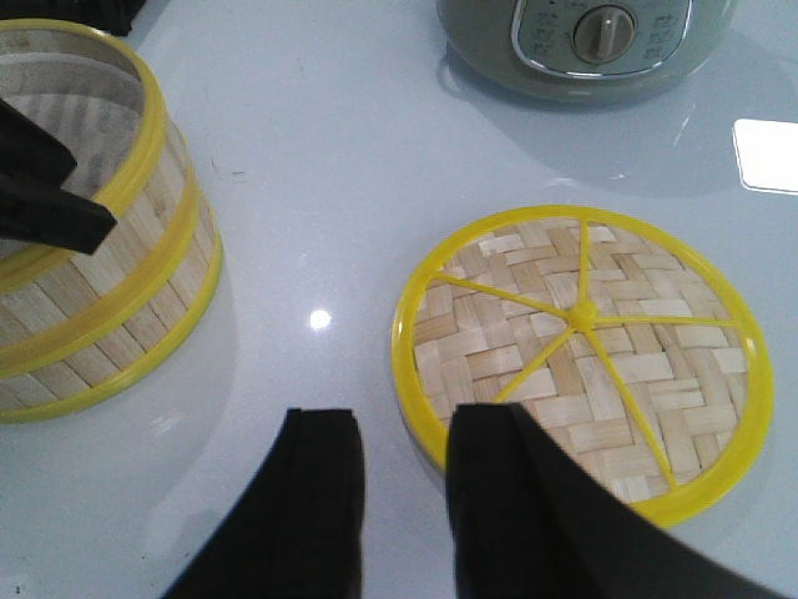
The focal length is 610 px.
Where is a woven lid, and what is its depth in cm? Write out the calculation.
Pixel: (580, 315)
Endpoints: (400, 305), (769, 404)
Span in pixels = √((769 − 400)² + (404 − 305)²) = 382 px
True span ≈ 21.6 cm
Depth = focal length × true span ÷ span in pixels = 610 × 21.6 ÷ 382 = 34.5 cm
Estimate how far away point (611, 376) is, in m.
0.34
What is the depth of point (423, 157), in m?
0.49
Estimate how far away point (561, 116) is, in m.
0.51
